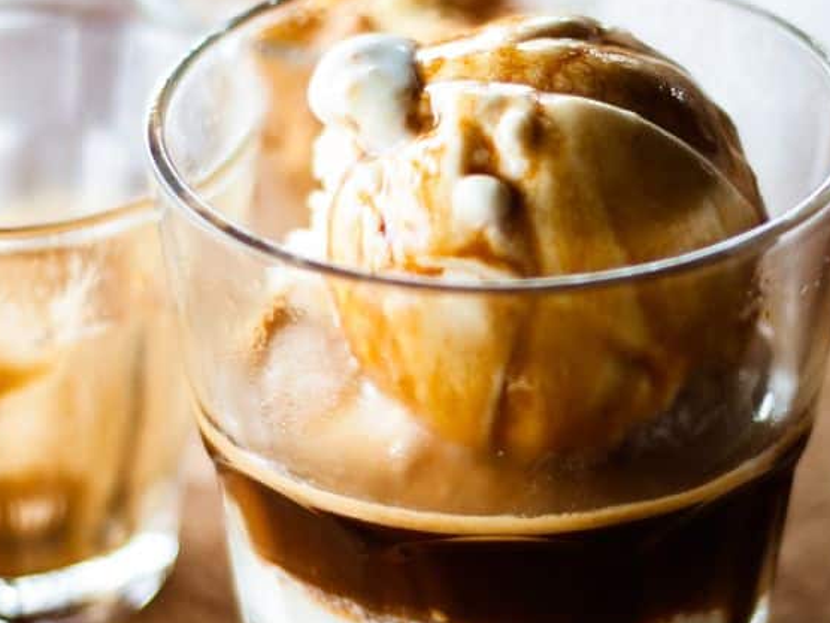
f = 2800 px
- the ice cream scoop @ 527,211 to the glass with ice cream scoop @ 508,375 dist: 1.9 cm.
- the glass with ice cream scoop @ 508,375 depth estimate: 31.0 cm.
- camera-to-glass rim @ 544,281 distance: 30.2 cm.
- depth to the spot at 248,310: 32.7 cm.
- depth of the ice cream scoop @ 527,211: 31.4 cm.
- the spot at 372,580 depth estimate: 33.2 cm.
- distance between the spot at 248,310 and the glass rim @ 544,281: 4.2 cm.
